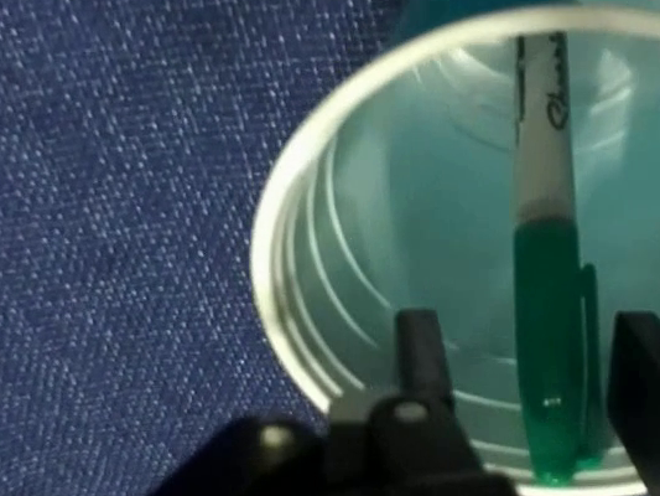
Please tell me the depth of the point at (368, 494) as seen from the camera. Give it in inches.
4.6 inches

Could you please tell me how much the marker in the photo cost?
I'm sorry, but I can't tell the marker's price from a photo.

Distance of the green marker at (549, 345) from the lens? Give it in inches.
6.6 inches

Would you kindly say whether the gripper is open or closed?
It is open.

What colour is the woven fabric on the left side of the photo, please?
The woven fabric is dark blue.

Between the green marker at (549, 345) and the point at (369, 332), how far is it? Give it in inches.
1.5 inches

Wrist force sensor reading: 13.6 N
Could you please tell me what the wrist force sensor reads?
It reads 13.6 N.

